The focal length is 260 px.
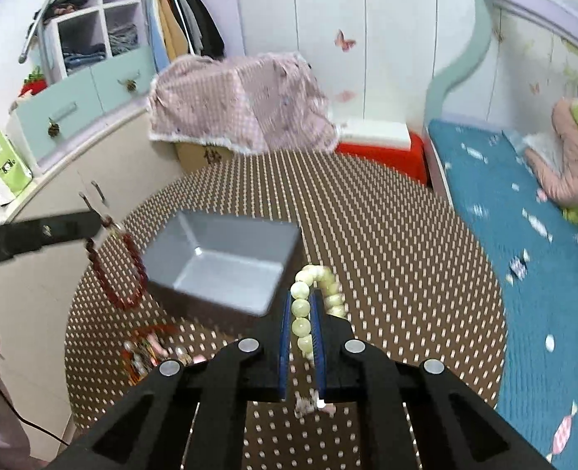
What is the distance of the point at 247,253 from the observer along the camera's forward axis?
0.284 metres

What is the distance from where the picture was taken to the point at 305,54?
1233 mm

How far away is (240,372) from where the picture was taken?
6.6cm

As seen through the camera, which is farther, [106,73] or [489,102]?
[489,102]

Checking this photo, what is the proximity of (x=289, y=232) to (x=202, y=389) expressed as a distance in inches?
7.19

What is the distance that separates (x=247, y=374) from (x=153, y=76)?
4.460 feet

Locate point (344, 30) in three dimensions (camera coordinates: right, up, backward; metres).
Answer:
(0.294, 1.138, -1.067)

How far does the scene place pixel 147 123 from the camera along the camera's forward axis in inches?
37.07

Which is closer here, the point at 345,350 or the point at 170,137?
the point at 345,350

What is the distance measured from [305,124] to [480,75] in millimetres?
1095

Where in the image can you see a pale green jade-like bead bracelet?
[301,308]

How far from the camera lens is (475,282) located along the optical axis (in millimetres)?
227

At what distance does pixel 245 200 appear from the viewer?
382 millimetres

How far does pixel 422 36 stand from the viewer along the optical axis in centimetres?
93.4

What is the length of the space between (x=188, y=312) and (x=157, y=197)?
29.2 cm

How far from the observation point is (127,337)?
23.0 centimetres

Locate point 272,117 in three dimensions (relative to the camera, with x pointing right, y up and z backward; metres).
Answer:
(-0.081, 0.535, -1.082)

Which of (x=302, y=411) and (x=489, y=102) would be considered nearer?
(x=302, y=411)
